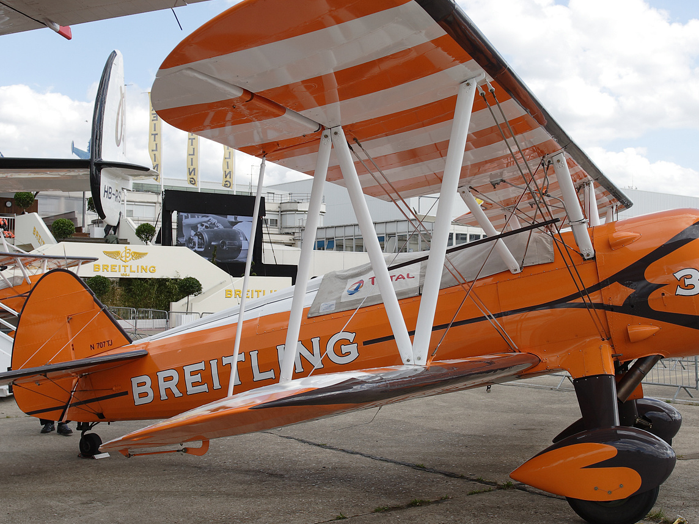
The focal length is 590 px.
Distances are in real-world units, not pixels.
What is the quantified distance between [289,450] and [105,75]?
5.43 m

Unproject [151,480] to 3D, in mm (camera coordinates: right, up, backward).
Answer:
(-1682, -1871, -5174)

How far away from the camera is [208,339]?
17.5ft

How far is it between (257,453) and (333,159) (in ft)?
10.2

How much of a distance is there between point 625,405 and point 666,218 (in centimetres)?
178

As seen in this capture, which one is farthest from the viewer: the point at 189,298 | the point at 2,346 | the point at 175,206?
the point at 175,206

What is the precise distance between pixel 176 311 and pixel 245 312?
2040 cm

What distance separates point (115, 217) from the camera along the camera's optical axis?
719 centimetres

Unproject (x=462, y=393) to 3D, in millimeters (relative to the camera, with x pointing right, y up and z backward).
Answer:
(1967, -2270, -10172)

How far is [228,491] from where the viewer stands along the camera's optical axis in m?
4.74

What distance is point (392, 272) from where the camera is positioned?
5173 mm

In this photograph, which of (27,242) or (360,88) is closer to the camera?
(360,88)

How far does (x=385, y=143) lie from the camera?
477 centimetres

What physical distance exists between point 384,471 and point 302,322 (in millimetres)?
1475

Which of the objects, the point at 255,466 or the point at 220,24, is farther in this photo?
the point at 255,466

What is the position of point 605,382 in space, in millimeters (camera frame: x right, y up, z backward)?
(1715, -809, -3878)

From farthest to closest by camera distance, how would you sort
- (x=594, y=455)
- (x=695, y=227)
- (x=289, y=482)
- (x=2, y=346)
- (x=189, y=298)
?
(x=189, y=298) → (x=2, y=346) → (x=289, y=482) → (x=695, y=227) → (x=594, y=455)

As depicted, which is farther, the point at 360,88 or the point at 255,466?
the point at 255,466

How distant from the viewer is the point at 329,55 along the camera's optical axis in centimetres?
334

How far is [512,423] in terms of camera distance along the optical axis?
7.13 metres

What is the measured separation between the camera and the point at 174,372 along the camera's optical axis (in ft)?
17.4

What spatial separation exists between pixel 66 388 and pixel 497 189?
462 centimetres

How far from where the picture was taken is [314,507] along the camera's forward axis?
4.19 meters
